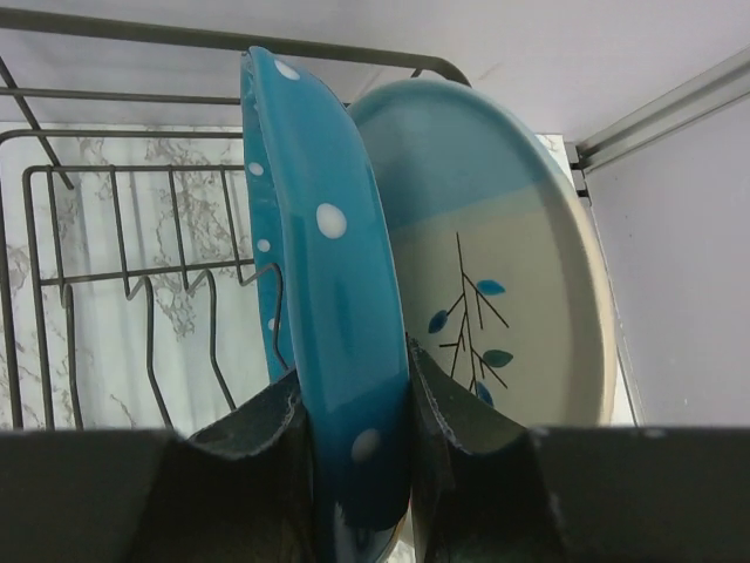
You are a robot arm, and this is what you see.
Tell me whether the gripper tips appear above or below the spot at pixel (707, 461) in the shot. Above
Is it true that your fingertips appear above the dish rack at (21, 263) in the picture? No
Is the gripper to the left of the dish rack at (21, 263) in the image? No
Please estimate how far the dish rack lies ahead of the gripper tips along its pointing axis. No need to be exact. Roughly 9 cm
